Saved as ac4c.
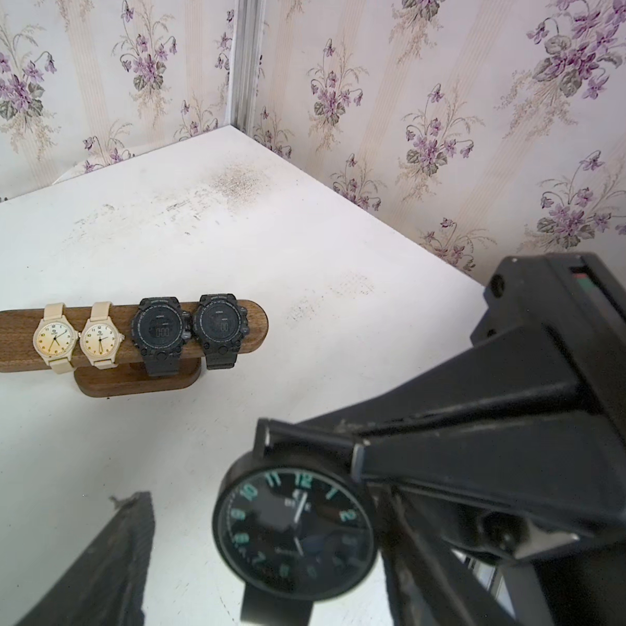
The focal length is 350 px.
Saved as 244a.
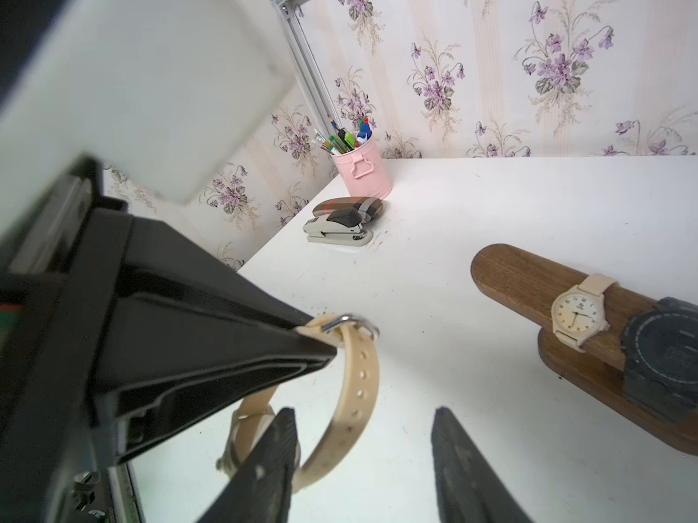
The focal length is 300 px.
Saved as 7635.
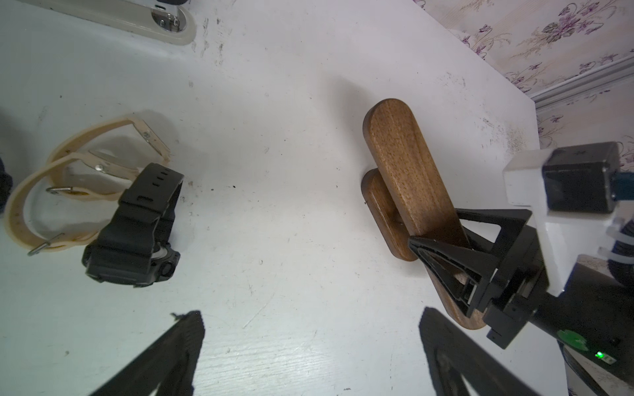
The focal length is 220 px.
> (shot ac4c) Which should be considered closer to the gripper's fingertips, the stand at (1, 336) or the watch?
The watch.
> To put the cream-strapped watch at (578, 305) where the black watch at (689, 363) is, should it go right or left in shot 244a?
Right.
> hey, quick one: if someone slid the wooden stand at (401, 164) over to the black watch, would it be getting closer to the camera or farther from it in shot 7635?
Closer.
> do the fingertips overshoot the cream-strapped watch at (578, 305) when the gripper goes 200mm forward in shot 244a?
Yep.
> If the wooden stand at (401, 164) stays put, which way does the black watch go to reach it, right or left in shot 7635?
Right.
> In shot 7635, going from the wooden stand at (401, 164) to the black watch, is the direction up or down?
Down.
